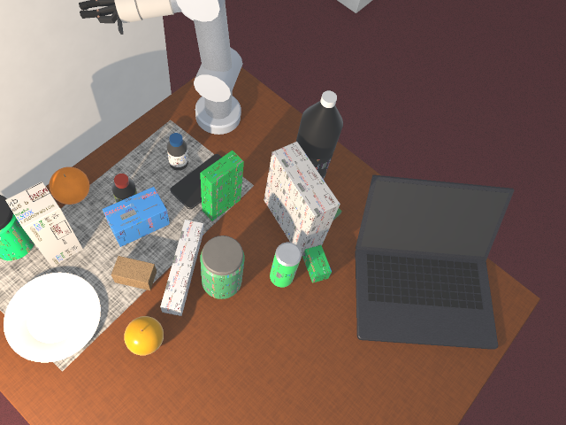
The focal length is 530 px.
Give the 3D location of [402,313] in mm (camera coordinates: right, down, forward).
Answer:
(263, 223, 1167)

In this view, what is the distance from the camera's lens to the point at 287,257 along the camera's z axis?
1065mm

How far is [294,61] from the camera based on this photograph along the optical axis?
7.532 ft

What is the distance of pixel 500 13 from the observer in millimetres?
2586

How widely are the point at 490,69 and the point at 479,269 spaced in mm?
1486

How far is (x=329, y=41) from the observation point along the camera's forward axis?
2.37 m

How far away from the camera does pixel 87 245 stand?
1.17m

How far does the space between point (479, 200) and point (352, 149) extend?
99.6 centimetres

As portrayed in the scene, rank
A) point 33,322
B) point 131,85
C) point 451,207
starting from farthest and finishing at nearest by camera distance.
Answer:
point 131,85 > point 451,207 > point 33,322

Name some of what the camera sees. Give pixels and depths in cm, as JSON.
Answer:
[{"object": "box", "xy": [299, 197], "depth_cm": 106.0}, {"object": "can", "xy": [285, 264], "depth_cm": 105.9}, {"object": "plate", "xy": [51, 317], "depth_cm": 108.6}]

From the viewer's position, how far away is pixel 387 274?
1.21m

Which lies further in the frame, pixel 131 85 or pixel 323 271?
pixel 131 85

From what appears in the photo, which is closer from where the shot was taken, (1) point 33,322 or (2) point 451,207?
(1) point 33,322

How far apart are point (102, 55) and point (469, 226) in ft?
3.55

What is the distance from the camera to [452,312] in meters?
1.18

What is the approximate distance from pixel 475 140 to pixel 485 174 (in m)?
0.17

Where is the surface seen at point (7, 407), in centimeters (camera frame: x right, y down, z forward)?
(-80.8, 57.2, 155.7)

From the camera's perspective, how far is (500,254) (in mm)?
1977
